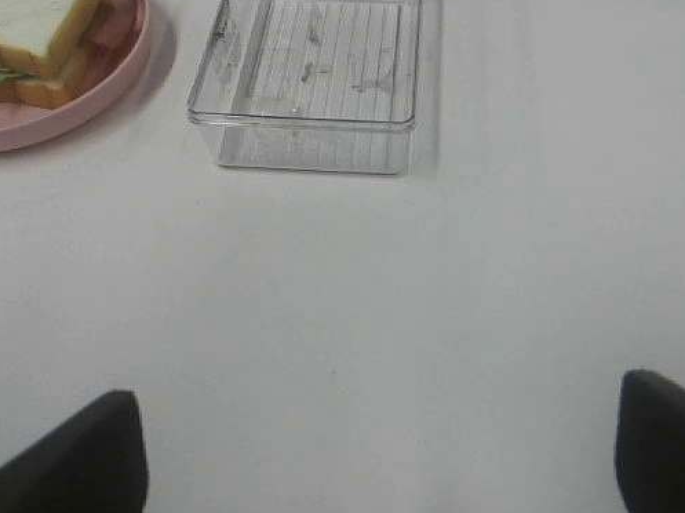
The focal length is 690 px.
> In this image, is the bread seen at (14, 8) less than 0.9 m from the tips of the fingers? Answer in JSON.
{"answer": true}
